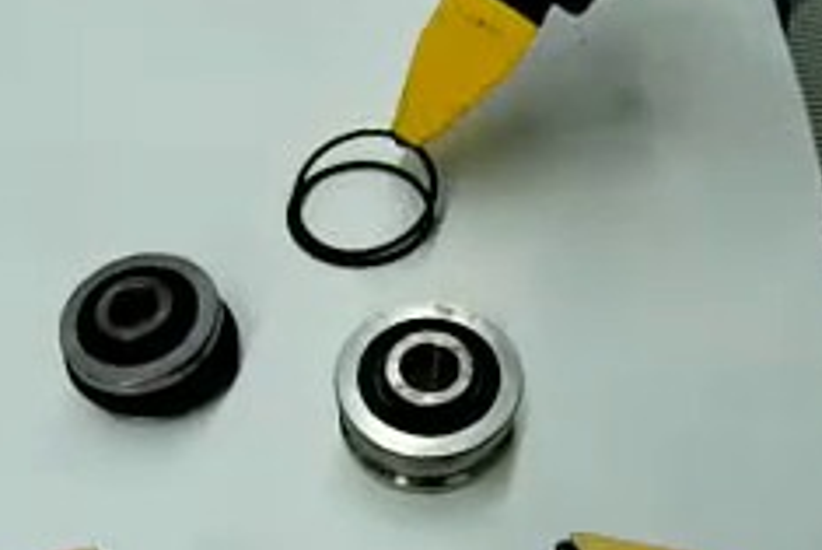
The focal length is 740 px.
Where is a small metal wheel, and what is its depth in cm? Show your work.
Position in the image: (424, 373)
Endpoints: (337, 397), (519, 397)
Span in the image = 519 - 337 = 182 px
Physical span: about 3.9 cm
Depth = focal length * physical span / span in the image = 740 * 3.9 / 182 = 15.9 cm
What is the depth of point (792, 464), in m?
0.148
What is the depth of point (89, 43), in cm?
31.2
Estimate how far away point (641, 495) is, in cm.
15.0
